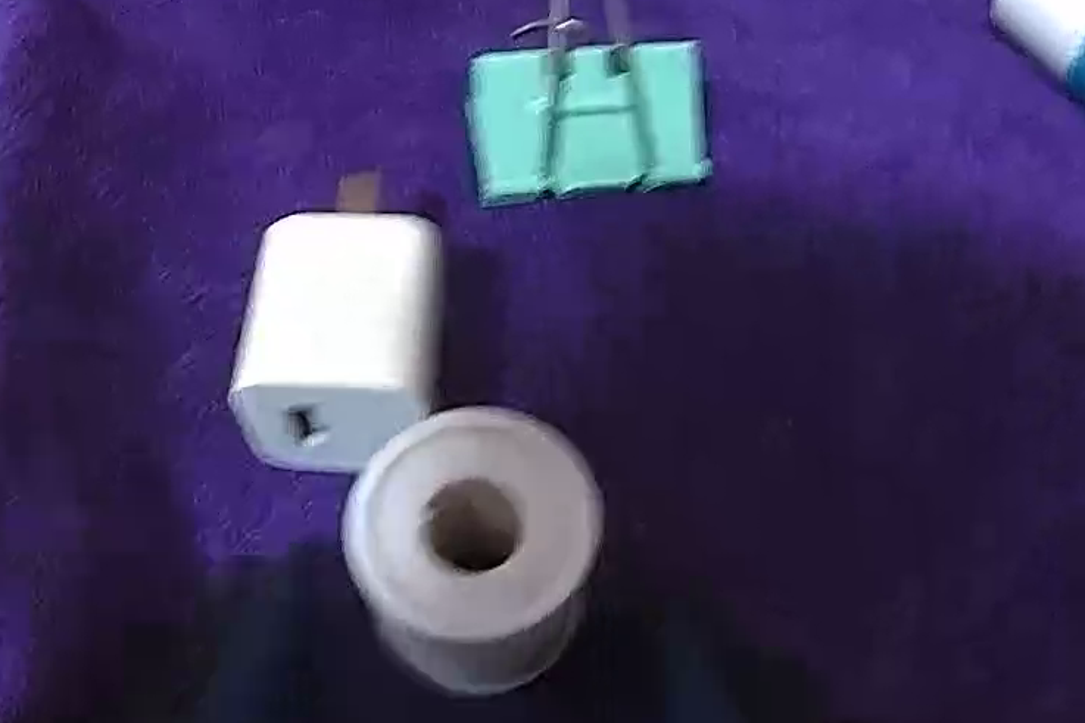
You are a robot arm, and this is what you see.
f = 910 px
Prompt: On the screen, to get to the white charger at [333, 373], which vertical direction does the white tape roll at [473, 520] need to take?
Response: up

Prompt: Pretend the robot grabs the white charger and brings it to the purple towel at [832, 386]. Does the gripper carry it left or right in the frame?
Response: right

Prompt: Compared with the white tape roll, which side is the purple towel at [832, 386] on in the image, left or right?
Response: right

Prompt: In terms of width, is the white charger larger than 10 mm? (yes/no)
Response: yes

